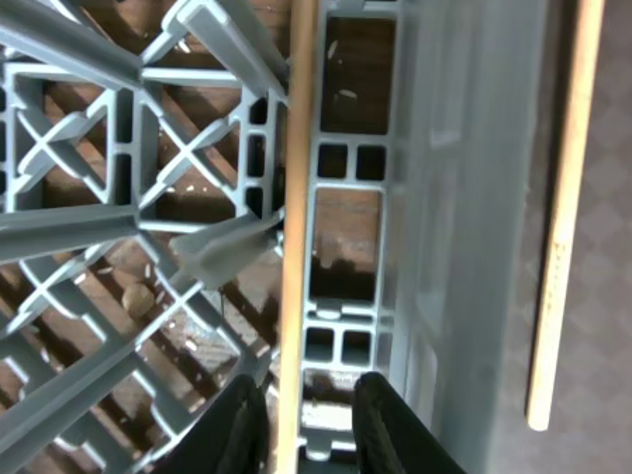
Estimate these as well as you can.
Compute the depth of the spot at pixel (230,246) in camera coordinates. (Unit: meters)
Roughly 0.112 meters from the viewpoint.

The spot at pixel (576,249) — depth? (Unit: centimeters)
Its depth is about 17.2 centimeters.

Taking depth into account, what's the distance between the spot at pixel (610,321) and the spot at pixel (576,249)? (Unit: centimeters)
Roughly 3.1 centimeters.

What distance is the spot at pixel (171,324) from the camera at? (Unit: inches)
The spot at pixel (171,324) sits about 7.3 inches away.

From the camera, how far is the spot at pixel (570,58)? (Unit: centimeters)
16.1 centimeters from the camera.

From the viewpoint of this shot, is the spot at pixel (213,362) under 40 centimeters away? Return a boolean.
true

